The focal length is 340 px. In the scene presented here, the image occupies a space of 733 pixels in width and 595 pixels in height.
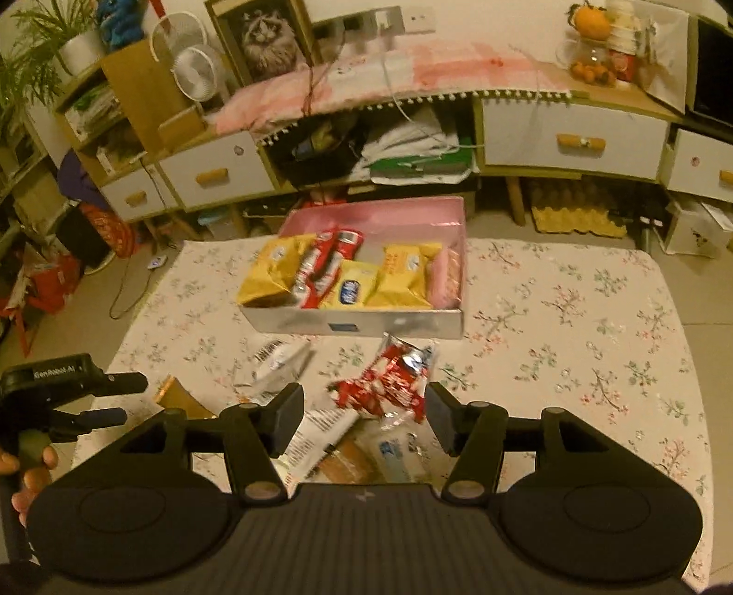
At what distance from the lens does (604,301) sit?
33.2 centimetres

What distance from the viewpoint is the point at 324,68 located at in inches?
28.45

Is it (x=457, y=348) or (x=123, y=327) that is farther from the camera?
(x=123, y=327)

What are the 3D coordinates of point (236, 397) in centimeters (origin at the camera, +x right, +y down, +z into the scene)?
(-14.8, 11.3, 36.2)

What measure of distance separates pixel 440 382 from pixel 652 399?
0.751ft

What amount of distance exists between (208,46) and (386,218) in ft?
2.601

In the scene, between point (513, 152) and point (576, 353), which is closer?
point (576, 353)

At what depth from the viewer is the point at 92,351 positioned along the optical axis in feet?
3.277

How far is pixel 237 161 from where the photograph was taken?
0.852 meters

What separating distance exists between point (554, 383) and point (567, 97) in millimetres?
608

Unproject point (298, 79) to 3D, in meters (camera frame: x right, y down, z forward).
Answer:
(-0.173, -0.560, 0.744)

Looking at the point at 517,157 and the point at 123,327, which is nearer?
the point at 517,157

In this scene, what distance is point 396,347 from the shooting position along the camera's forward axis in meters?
0.322

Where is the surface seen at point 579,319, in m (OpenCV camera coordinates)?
(0.234, 0.022, 0.327)

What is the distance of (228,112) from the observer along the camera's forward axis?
2.567 feet

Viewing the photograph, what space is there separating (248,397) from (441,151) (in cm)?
66.3

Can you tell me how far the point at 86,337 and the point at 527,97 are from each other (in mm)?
1666

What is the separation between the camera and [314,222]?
51.7 centimetres

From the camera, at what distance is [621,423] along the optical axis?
0.242 meters

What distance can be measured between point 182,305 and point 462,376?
0.423 metres

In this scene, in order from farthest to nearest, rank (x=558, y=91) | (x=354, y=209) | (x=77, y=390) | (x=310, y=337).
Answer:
(x=558, y=91) > (x=354, y=209) > (x=310, y=337) > (x=77, y=390)

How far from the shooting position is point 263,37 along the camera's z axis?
77.1 centimetres

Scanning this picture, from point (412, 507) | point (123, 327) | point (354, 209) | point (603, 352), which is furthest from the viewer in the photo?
point (123, 327)
